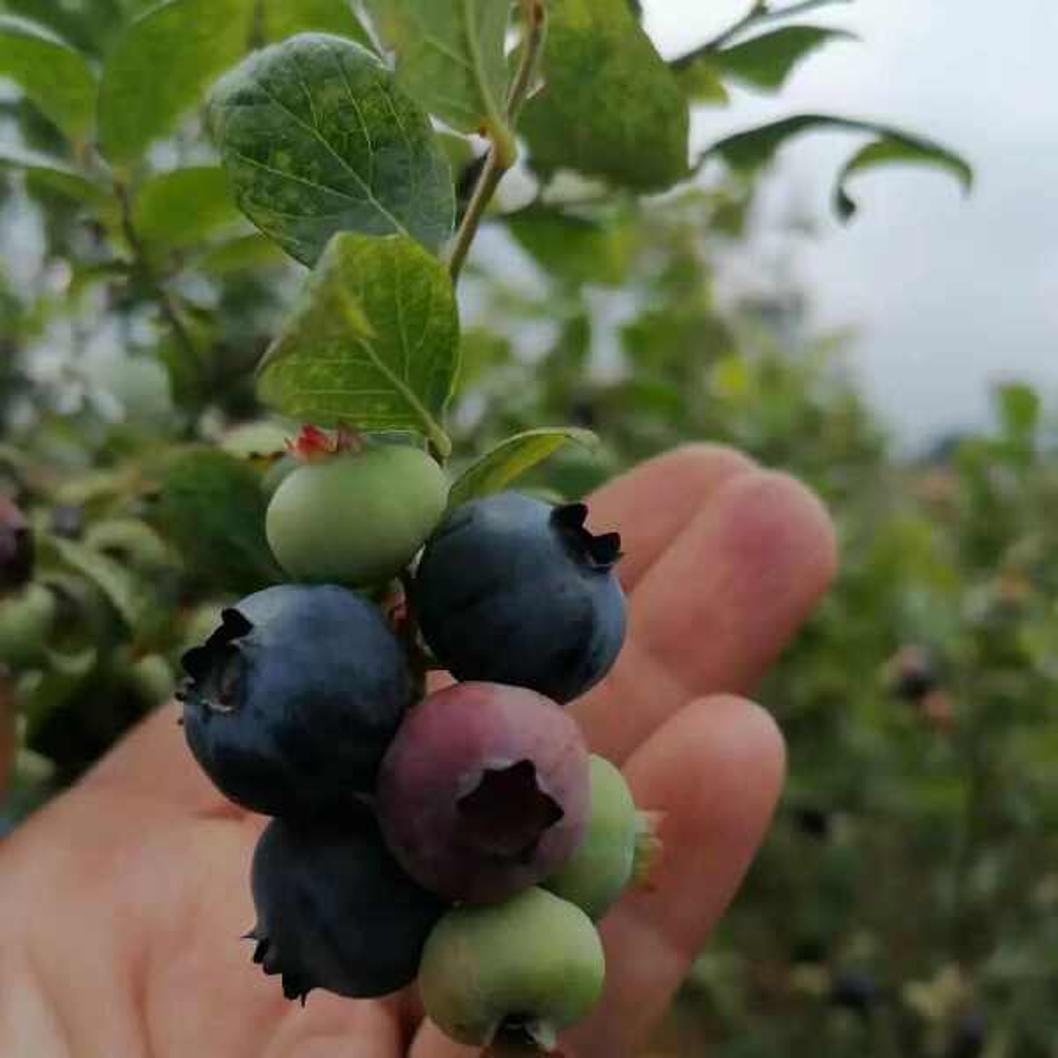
longest extent of the berry cluster: 4.7 centimetres
distance from camera to the berry cluster: 15.6 centimetres
width of the purple blueberry at (295, 699): 1.8 centimetres
depth reading for the green leaf at (868, 157): 22.8 centimetres
